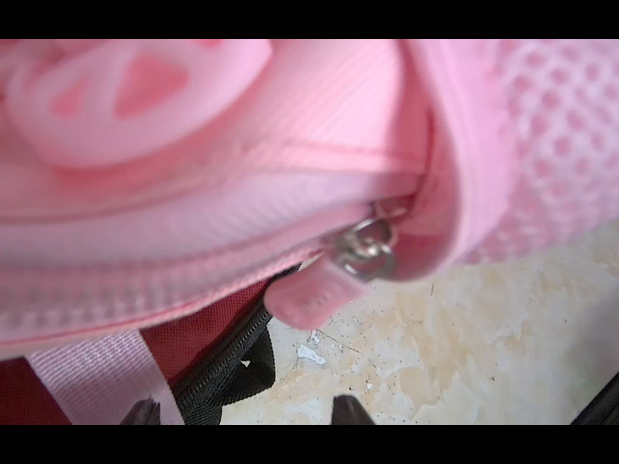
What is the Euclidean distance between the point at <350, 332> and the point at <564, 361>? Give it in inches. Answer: About 9.2 inches.
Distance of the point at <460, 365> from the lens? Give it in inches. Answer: About 12.5 inches.
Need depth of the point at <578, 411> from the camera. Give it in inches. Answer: About 14.6 inches.
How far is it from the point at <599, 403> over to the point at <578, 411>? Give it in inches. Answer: About 1.1 inches.
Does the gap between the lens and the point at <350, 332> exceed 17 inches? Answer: No.
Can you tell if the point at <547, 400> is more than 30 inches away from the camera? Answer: No.
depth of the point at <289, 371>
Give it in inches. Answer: About 9.2 inches.
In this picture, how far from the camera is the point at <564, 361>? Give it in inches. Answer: About 15.2 inches.
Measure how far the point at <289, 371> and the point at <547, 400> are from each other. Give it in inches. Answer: About 9.7 inches.
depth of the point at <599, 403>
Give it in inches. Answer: About 15.2 inches.
